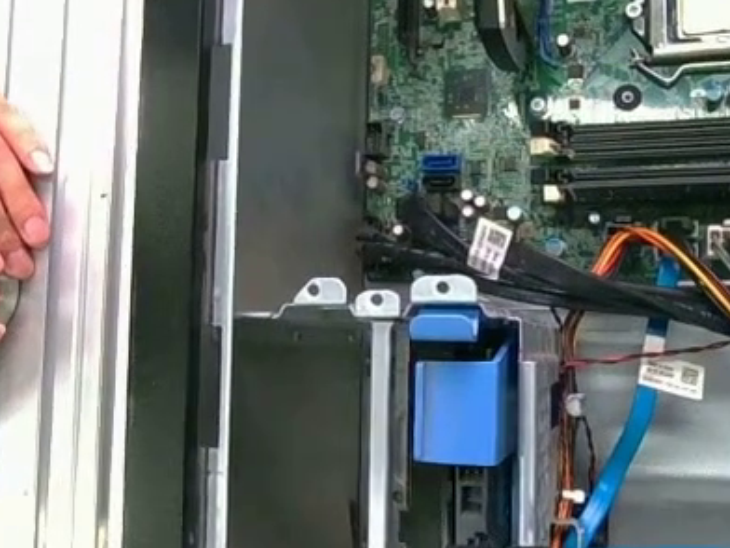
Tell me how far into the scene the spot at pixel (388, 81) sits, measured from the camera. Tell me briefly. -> The depth is 0.359m.
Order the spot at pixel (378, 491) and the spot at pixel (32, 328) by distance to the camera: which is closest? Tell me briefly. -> The spot at pixel (378, 491) is closer.
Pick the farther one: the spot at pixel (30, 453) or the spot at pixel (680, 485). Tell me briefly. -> The spot at pixel (30, 453), I'd say.
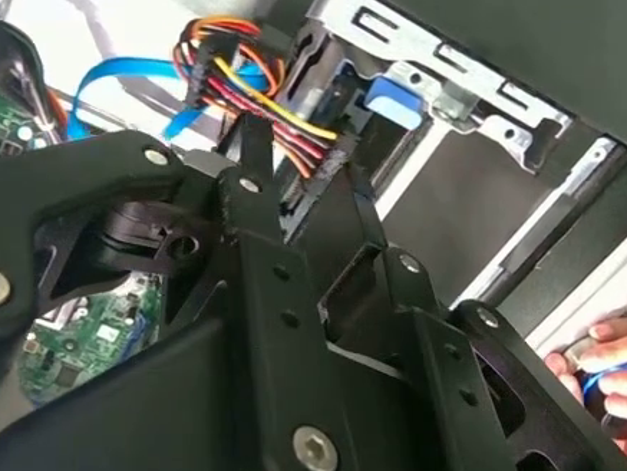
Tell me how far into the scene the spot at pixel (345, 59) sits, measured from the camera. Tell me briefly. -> The depth is 0.177m.
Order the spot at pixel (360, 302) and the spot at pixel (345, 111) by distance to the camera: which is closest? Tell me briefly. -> The spot at pixel (360, 302) is closer.
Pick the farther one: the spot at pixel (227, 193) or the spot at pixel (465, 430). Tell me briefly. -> The spot at pixel (227, 193), I'd say.
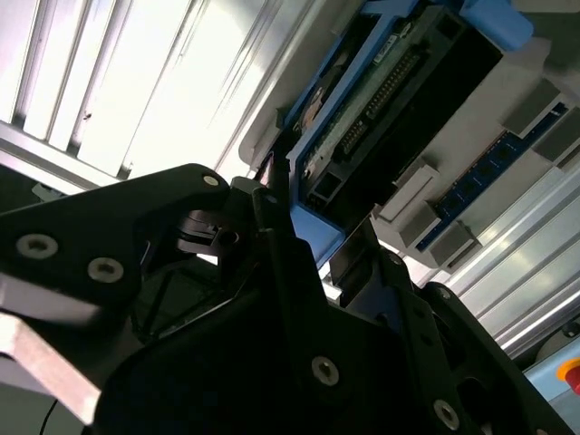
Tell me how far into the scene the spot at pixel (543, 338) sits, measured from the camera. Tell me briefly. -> The depth is 0.372m.
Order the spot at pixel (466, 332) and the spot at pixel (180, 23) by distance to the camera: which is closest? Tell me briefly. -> The spot at pixel (466, 332) is closer.
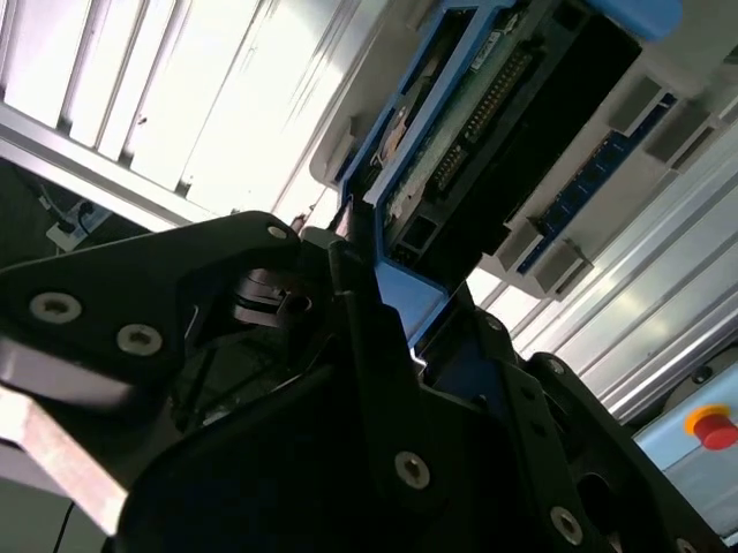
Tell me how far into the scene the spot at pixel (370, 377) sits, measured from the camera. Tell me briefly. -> The depth is 0.079m.
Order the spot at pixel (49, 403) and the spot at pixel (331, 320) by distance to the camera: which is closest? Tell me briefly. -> The spot at pixel (49, 403) is closer.
